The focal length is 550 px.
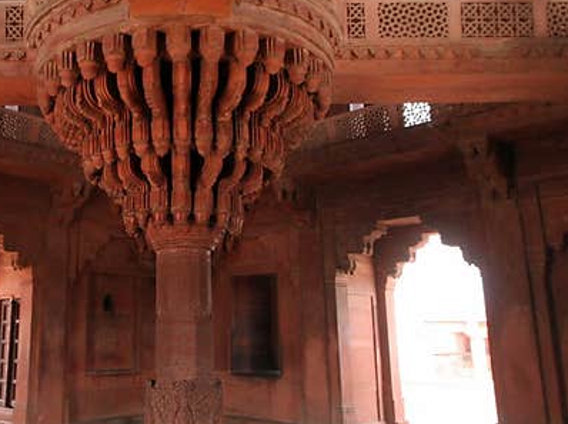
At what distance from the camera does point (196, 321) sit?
4809 millimetres

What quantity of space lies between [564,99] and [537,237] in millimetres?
1972

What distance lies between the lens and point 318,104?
534 cm

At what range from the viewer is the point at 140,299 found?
10476 millimetres

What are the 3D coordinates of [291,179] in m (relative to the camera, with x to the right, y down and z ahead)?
(0.05, -0.52, 9.38)

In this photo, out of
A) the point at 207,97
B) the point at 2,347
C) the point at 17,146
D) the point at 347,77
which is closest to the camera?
the point at 207,97

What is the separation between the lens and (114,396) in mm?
9552

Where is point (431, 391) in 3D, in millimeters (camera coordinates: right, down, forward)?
(4151, 5306, 16778)

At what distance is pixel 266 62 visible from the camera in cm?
451

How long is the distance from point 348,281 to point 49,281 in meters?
5.13

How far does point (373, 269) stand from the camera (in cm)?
1064

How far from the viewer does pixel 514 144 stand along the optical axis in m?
8.19

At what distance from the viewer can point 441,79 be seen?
593 cm

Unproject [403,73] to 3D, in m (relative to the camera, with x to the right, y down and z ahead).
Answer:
(1.10, -1.33, 5.76)

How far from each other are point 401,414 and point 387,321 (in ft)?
5.46

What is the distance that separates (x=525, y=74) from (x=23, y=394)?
27.2ft

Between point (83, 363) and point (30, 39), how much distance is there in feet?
20.2

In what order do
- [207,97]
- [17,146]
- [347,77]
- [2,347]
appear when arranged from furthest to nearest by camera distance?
[2,347], [17,146], [347,77], [207,97]

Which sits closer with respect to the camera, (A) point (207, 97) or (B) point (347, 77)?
(A) point (207, 97)

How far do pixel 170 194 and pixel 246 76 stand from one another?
1.24 m

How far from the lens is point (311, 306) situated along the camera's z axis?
9.49 meters

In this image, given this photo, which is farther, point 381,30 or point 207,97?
point 381,30

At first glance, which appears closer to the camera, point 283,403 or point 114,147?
point 114,147
